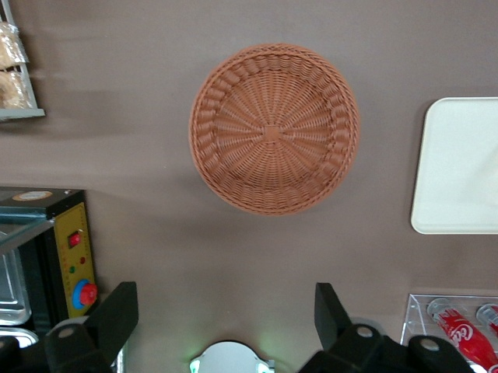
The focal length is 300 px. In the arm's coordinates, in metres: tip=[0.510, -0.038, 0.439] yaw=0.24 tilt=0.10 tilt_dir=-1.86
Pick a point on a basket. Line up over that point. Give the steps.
Basket: at (275, 127)
Where the gripper would land: (254, 162)
Error right in the picture ≈ 0.040 m
Error up in the picture ≈ 0.065 m
Picture right, in the arm's axes = (cos(yaw), sin(yaw)) = (cos(0.24), sin(0.24)) = (0.971, 0.238)
Picture up, in the arm's axes = (-sin(yaw), cos(yaw)) = (-0.238, 0.971)
Move = error right × picture right + error up × picture up = 0.040 × (0.971, 0.238) + 0.065 × (-0.238, 0.971) = (0.023, 0.073) m
Target = tip + move = (0.510, -0.038) + (0.023, 0.073) = (0.533, 0.035) m
Length of the move = √(0.023² + 0.073²) = 0.077 m
Lined up before moving (within 0.02 m)? 0.077 ≥ 0.02, so no
